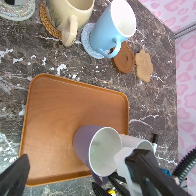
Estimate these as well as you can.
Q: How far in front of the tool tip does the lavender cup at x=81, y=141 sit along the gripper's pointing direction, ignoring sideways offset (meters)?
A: 0.110 m.
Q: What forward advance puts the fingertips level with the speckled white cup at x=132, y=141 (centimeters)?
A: 13.1 cm.
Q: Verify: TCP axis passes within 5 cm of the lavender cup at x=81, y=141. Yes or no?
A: No.
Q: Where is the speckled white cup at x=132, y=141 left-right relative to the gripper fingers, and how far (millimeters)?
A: Right by 126 mm.
